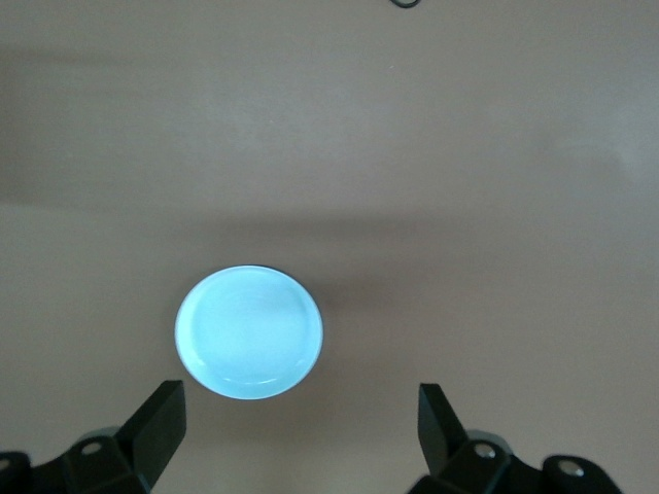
From where the picture was taken, the surface at (251,427) is about 555 mm away.
From where the picture was taken, the surface at (158,282) is about 505 mm away.
From where the picture was taken, the surface at (367,182) is about 508 mm away.
From where the picture was taken, the surface at (30,162) is about 465 mm away.
From where the picture was taken, the surface at (517,80) is about 504 mm away.
From where the picture was taken, the surface at (463,415) is about 582 mm away.
From the lens, the surface at (166,308) is about 513 mm away.
